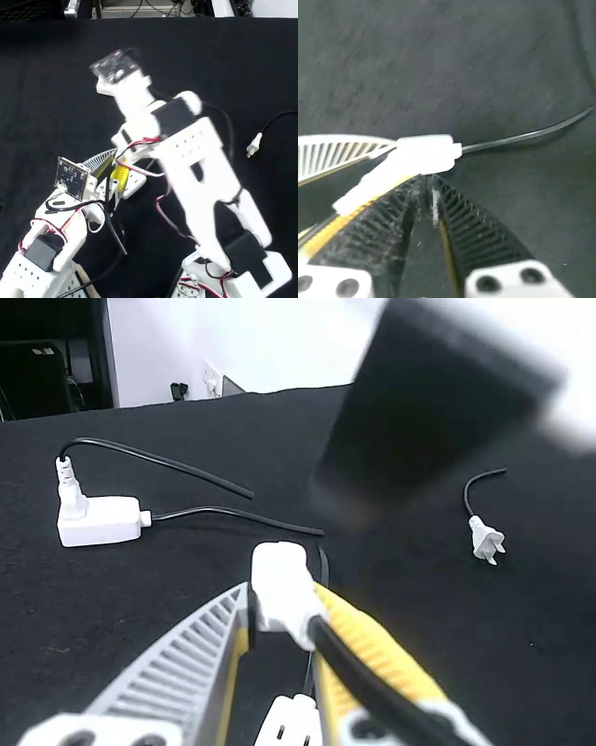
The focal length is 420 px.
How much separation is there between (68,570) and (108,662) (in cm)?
7.5

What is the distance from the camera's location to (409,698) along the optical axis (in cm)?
8.2

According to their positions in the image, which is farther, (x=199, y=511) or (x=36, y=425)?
(x=36, y=425)

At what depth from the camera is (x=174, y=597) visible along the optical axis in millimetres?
261

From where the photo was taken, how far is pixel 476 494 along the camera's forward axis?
40.3 cm

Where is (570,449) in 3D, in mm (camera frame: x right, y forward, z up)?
(339, 510, 80)

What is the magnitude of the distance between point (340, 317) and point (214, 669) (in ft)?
3.01

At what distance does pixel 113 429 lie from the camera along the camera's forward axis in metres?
0.40

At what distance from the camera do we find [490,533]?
12.48 inches

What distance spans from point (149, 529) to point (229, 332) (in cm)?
105.5

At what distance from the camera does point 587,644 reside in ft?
0.93

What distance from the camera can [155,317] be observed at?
1375mm

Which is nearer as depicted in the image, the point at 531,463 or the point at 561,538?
the point at 561,538

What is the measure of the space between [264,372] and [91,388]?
0.69 metres

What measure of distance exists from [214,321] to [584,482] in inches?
43.59

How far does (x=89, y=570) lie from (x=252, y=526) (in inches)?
4.52

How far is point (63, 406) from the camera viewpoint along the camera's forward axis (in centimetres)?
136.0

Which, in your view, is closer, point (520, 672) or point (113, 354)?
point (520, 672)

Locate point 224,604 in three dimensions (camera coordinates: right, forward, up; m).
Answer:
(-0.017, 0.116, -0.024)

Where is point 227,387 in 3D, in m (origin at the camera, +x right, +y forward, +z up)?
(-0.183, 1.292, 0.392)

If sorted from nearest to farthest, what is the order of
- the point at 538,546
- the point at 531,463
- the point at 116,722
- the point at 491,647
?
the point at 116,722 → the point at 491,647 → the point at 538,546 → the point at 531,463

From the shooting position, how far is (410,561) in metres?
0.32

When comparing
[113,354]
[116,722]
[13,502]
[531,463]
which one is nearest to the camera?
[116,722]
